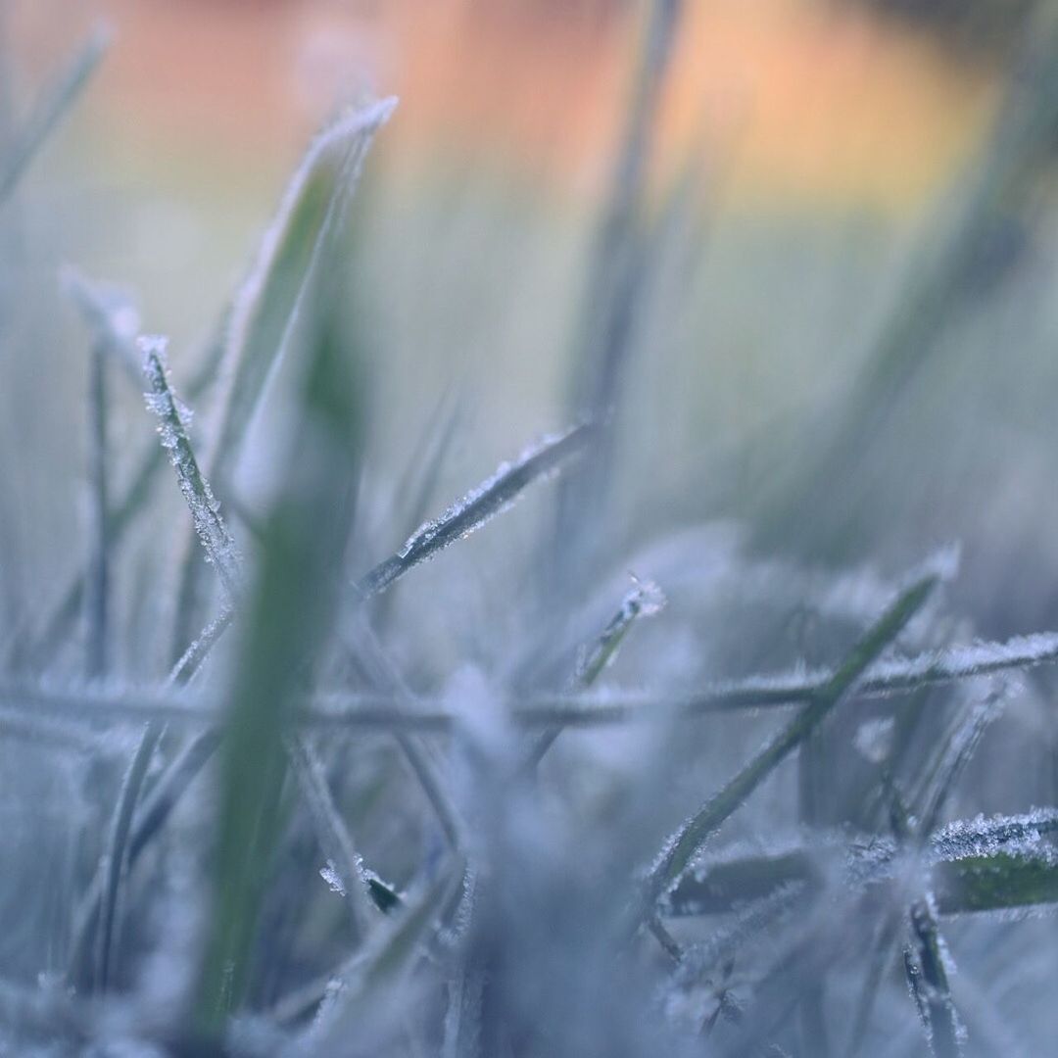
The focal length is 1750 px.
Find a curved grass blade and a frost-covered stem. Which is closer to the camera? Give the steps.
Curved grass blade: pixel (279, 651), depth ≈ 8.5 cm
Frost-covered stem: pixel (185, 672), depth ≈ 10.9 cm
Depths: 8.5 < 10.9
Answer: curved grass blade
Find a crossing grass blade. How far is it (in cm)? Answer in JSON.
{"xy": [782, 742], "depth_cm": 10.3}
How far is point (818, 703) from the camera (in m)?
0.10
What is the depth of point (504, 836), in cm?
9.8
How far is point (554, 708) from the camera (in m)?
0.11
